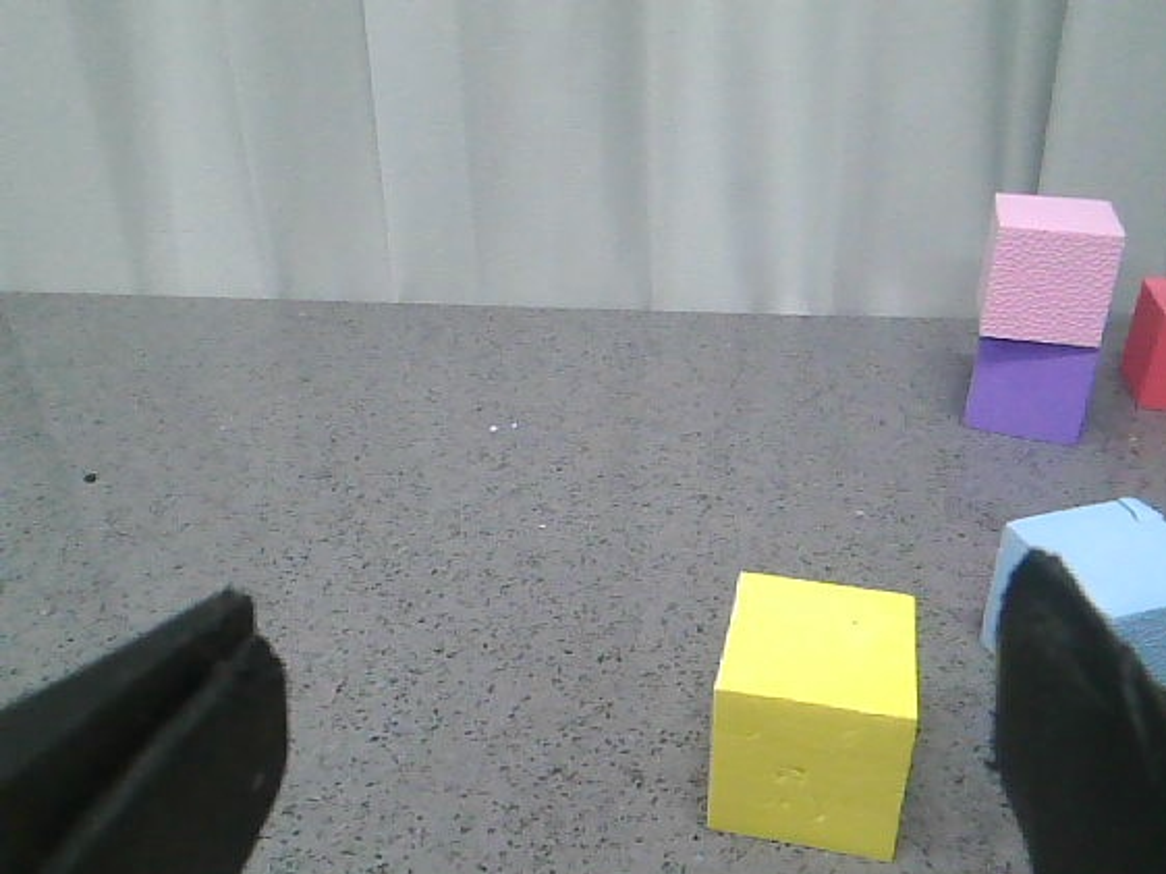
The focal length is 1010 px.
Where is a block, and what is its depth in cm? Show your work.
Pixel: (814, 735)
Edge pixels: (793, 842), (835, 586)
Apparent span = sqrt((835 - 793)^2 + (842 - 586)^2) = 259 px
Real span: about 8.3 cm
Distance from the camera = focal length * real span / apparent span = 1010 * 8.3 / 259 = 32.4 cm
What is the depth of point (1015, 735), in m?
0.10
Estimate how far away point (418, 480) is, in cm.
52.2
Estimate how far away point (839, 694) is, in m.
0.30
